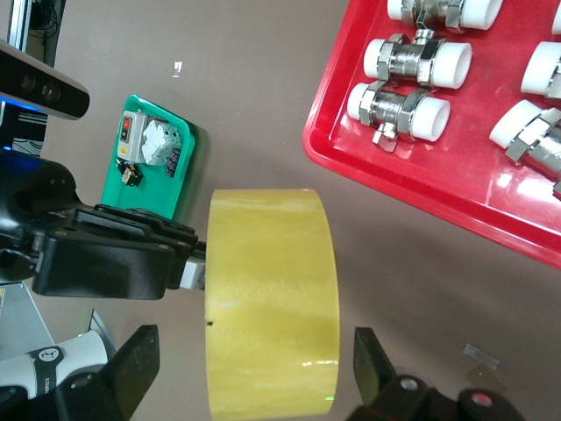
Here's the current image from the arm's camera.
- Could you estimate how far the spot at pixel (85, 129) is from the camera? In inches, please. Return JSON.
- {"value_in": 36.8}
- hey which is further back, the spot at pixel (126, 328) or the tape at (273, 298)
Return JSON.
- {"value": "spot at pixel (126, 328)"}
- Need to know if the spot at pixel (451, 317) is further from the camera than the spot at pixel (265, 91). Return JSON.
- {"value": false}
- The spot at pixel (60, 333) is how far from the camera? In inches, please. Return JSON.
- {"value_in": 40.5}
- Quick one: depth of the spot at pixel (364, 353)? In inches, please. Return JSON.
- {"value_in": 5.1}
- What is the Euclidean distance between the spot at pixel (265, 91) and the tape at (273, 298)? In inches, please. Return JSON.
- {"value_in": 17.8}
